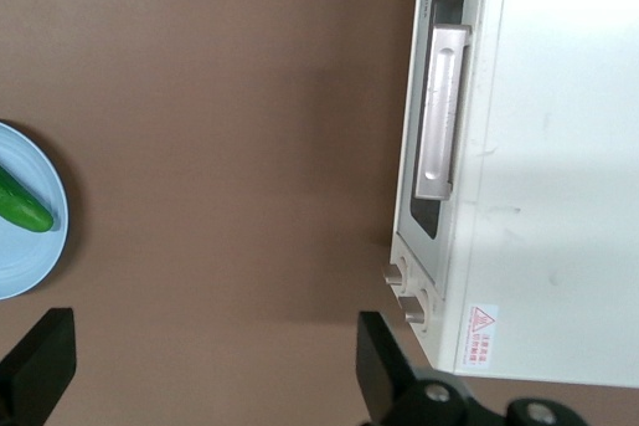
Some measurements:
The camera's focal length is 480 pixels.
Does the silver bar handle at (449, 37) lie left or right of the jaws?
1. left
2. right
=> 2. right
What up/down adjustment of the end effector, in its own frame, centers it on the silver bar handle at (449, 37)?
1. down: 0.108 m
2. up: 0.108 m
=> 2. up: 0.108 m
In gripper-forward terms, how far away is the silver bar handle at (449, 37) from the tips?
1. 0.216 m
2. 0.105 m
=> 1. 0.216 m
